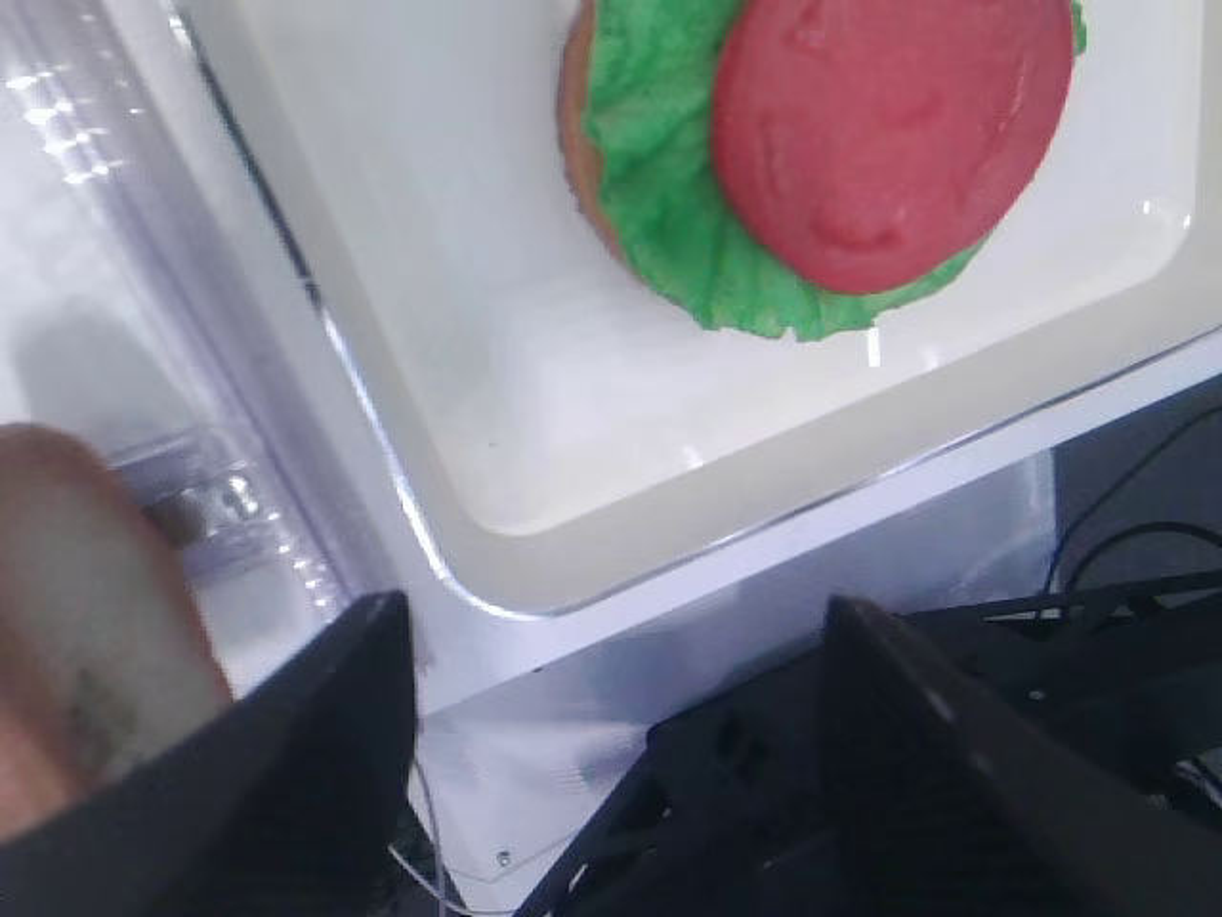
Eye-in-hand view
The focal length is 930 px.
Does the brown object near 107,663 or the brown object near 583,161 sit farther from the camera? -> the brown object near 583,161
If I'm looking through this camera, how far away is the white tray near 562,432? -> 9.5in
